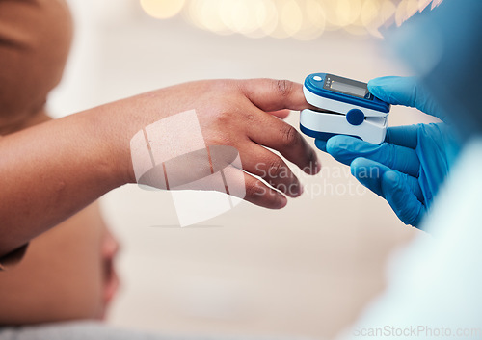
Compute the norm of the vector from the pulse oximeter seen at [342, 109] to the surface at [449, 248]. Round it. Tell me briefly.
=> Estimated: 0.11 metres.
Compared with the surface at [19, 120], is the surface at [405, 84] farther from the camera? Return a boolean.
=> false
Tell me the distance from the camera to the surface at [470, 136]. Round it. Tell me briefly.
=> 0.41 metres, roughly.
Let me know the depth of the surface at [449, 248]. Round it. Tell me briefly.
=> Approximately 0.44 metres.
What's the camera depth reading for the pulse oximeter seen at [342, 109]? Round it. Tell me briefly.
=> The pulse oximeter seen at [342, 109] sits about 0.45 metres away.
